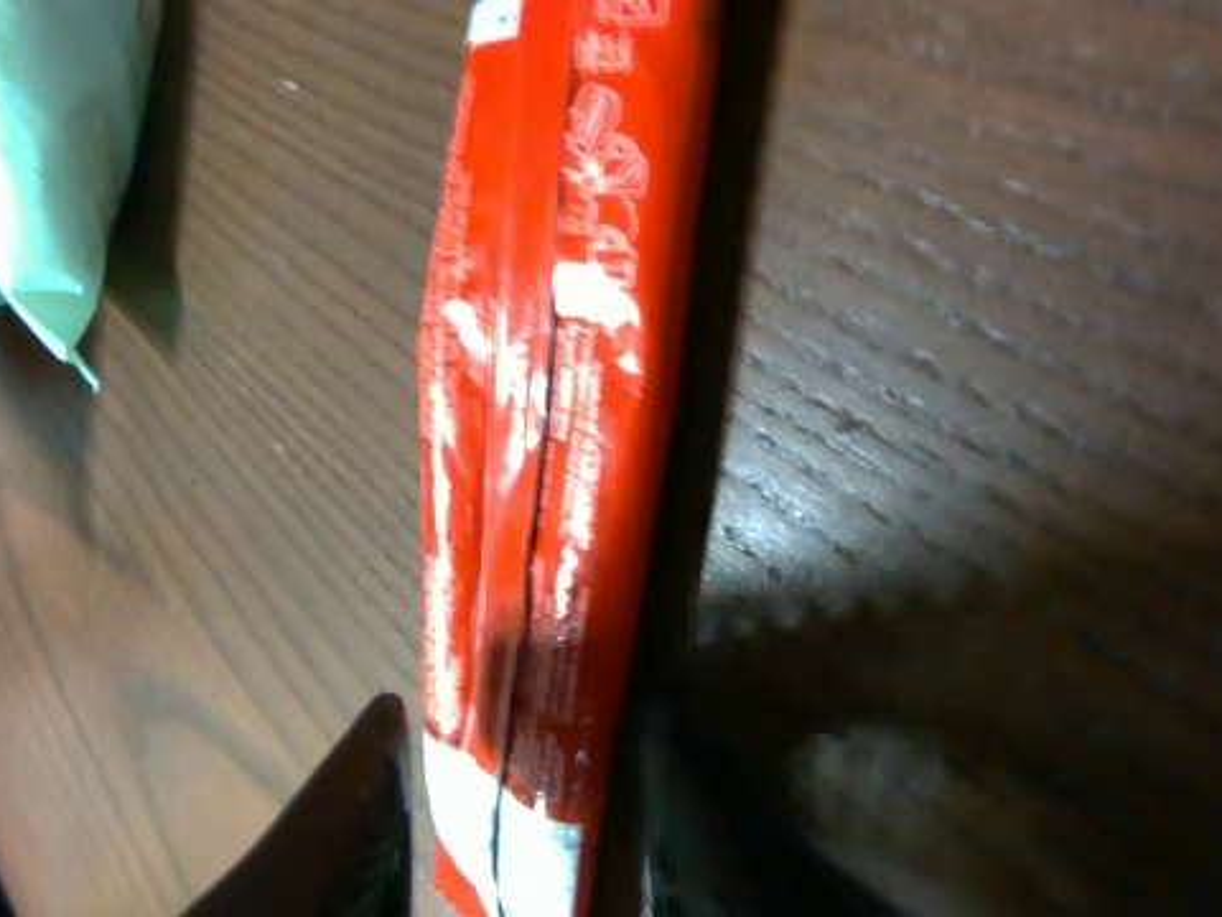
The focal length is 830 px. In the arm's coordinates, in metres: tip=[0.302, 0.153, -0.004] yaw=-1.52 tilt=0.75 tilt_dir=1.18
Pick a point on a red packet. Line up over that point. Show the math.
Red packet: pixel (553, 317)
Where the gripper would land: (507, 758)
Gap right in the picture ≈ 0.007 m
Gap up in the picture ≈ 0.050 m
Picture right, in the arm's axes = (cos(yaw), sin(yaw)) = (cos(-1.52), sin(-1.52)) = (0.051, -0.999)
Picture up, in the arm's axes = (-sin(yaw), cos(yaw)) = (0.999, 0.051)
Move = gap right × picture right + gap up × picture up = 0.007 × (0.051, -0.999) + 0.050 × (0.999, 0.051) = (0.050, -0.004) m
Goal = tip + move = (0.302, 0.153) + (0.050, -0.004) = (0.352, 0.149) m
Length of the move = √(0.050² + (-0.004)²) = 0.050 m
Lined up before the move (within 0.02 m)? 0.050 ≥ 0.02, so no
